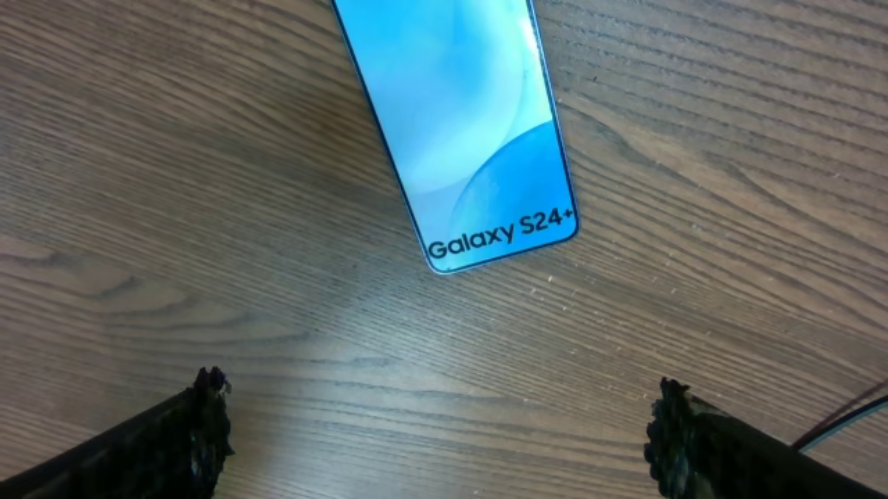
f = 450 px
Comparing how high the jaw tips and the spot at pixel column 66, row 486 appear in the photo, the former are higher.
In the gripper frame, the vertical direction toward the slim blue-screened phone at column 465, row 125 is up.
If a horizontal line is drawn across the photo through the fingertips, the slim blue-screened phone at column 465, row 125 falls above it.
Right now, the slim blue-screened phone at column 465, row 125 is 5.3in from the gripper tips.
